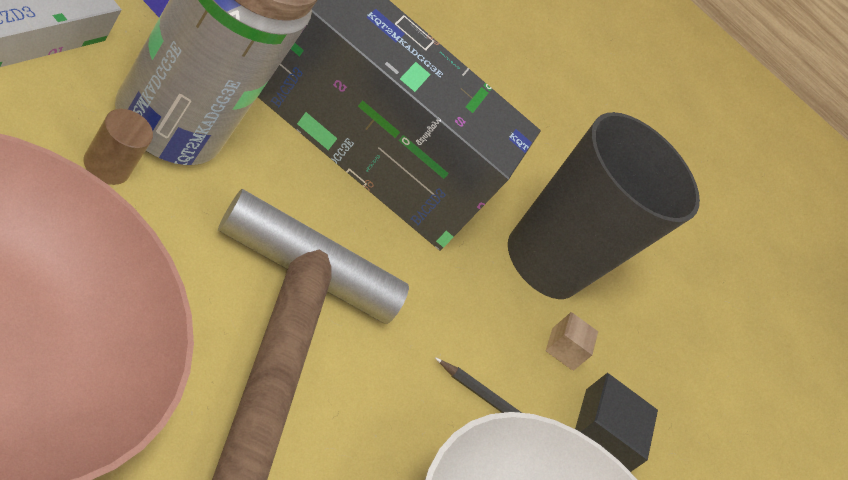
For the cup at (599, 211) versus the cylinder at (118, 146), closer to the camera is the cylinder.
When the point at (169, 29) and the box at (399, 114) are compared by distance to the camera, the closer is the point at (169, 29).
Between the point at (144, 342) and the block at (618, 421), the nearer to the camera turns out to be the point at (144, 342).
In this image, the depth of the point at (60, 303) is roughly 57.1 cm.
The point at (273, 116) lies at roughly 74.3 cm from the camera.
